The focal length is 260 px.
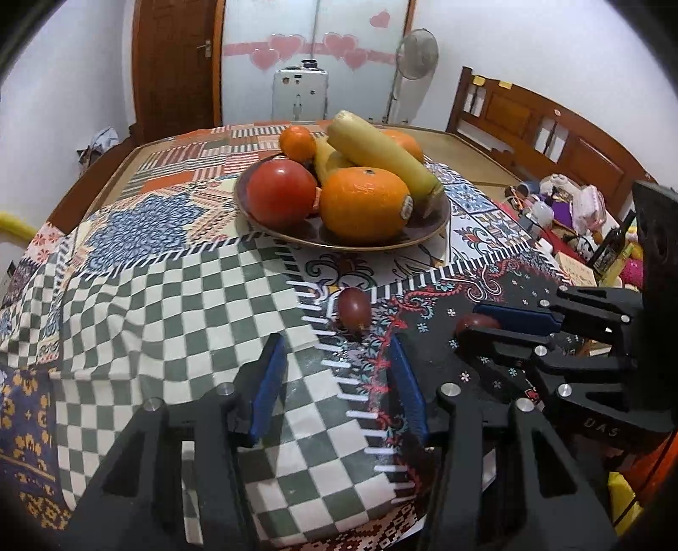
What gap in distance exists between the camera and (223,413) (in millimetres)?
64

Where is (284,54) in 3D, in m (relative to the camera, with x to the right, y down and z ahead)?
(-0.417, -1.644, 1.413)

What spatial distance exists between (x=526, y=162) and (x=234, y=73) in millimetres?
2035

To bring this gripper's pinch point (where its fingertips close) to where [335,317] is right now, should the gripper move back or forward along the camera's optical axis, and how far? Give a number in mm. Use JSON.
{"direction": "forward", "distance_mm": 19}

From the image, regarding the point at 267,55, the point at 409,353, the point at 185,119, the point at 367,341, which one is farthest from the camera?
the point at 185,119

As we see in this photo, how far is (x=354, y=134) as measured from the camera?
0.186 m

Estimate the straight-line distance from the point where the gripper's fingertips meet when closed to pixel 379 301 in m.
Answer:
0.043

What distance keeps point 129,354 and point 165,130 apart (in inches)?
110.67

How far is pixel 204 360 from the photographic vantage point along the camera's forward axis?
12.0 cm

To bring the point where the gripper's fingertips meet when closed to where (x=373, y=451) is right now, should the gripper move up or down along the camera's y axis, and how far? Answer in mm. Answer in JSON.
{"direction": "down", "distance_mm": 46}

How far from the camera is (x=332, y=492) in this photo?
81mm

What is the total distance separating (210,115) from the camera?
6.441 feet

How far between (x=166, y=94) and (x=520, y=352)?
2.891 m

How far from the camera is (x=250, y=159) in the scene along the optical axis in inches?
29.37

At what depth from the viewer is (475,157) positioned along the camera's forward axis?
1.172 metres

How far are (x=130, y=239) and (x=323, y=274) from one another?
0.188 meters

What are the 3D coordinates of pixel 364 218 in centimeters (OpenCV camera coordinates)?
(1.5, -3.3, 15.3)

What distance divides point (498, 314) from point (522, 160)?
1419 millimetres

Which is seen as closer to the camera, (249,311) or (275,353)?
(275,353)

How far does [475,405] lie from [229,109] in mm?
2206

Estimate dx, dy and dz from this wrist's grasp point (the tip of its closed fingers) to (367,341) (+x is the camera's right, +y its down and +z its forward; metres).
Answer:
(0.016, 0.003, 0.009)

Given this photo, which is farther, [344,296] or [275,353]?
[344,296]

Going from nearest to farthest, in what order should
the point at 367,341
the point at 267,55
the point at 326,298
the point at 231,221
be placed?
the point at 367,341 → the point at 326,298 → the point at 231,221 → the point at 267,55

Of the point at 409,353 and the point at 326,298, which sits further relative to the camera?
the point at 326,298

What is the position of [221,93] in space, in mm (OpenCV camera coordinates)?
(-896, -1362, 1480)

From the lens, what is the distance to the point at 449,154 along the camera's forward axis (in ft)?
3.564

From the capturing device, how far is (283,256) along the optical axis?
18.3 centimetres
